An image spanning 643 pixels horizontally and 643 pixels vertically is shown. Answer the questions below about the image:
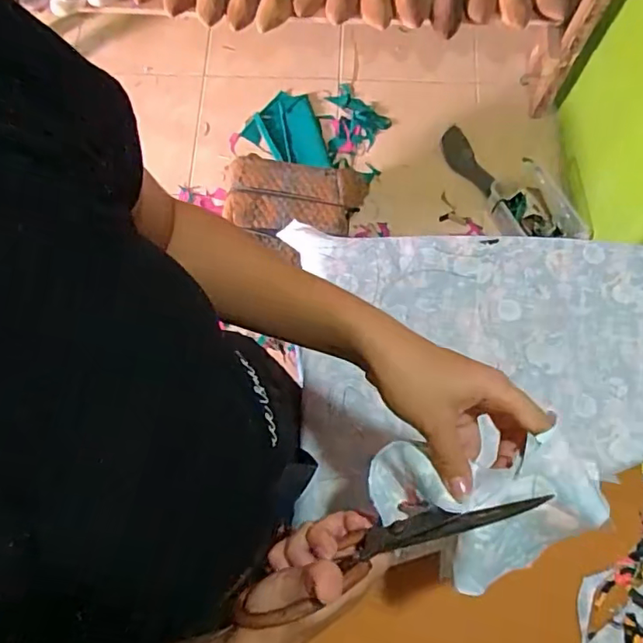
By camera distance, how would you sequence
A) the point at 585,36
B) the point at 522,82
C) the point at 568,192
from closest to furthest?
1. the point at 585,36
2. the point at 568,192
3. the point at 522,82

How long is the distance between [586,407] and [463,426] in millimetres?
310

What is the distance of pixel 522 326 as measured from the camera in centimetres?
62.6

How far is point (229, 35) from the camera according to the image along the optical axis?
1.685 metres

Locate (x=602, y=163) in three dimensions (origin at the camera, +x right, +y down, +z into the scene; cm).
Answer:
(72.1, -40.6, 140.4)

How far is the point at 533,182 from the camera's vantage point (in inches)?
56.39

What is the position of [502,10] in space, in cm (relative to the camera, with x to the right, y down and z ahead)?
(45.7, -78.4, 137.6)

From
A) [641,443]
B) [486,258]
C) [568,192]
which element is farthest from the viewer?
[568,192]

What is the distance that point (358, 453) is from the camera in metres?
0.584

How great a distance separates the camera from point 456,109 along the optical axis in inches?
63.11

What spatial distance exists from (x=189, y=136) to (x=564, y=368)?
132.7 centimetres

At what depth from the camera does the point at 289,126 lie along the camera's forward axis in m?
1.587

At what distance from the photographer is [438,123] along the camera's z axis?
158.7cm

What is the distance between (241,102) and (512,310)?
1262 millimetres

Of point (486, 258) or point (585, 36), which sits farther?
point (585, 36)

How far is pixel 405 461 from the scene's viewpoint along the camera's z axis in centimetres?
36.2

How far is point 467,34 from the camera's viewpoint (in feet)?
5.587

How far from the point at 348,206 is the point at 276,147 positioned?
0.477 metres

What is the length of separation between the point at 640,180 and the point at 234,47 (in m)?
1.208

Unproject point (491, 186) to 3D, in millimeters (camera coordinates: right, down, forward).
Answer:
(452, -359, 1456)

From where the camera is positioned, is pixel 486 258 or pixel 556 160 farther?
pixel 556 160

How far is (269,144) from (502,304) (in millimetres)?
1139

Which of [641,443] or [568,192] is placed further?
[568,192]
